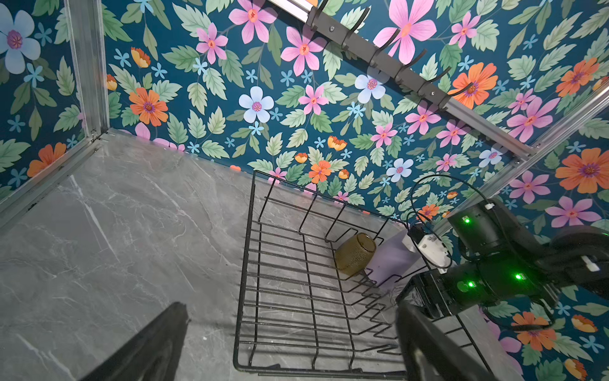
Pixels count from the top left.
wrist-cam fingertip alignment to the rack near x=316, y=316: 50 millimeters to the right / 304 millimeters down
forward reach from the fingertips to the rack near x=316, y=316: 211 millimeters
